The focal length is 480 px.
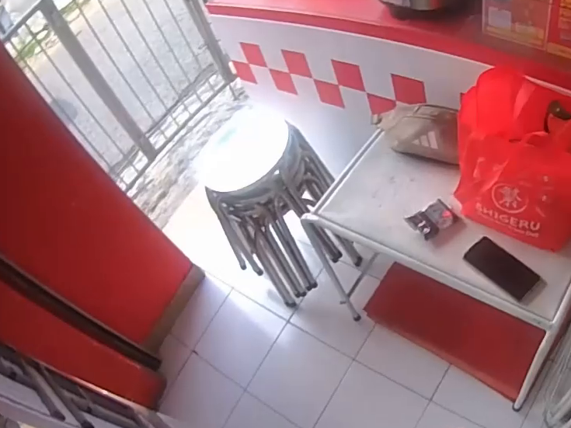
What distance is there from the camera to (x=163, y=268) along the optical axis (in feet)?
5.948

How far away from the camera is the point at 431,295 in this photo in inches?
61.95

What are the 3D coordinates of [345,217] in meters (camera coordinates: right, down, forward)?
(0.138, 0.008, 1.090)

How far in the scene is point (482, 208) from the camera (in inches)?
35.29

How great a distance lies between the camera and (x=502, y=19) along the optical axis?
2.903ft

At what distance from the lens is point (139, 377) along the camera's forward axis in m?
1.712

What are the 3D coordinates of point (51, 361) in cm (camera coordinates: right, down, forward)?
(-88.7, 46.4, 153.1)

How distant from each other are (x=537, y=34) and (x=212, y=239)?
1.684 meters

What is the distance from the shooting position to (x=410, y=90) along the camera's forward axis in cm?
121.2

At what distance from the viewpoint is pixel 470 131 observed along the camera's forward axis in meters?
0.752

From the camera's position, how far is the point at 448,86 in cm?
111.3

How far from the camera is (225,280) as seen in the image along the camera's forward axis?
2.005m

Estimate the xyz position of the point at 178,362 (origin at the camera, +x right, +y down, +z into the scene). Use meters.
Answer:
(-0.469, 0.574, 1.878)
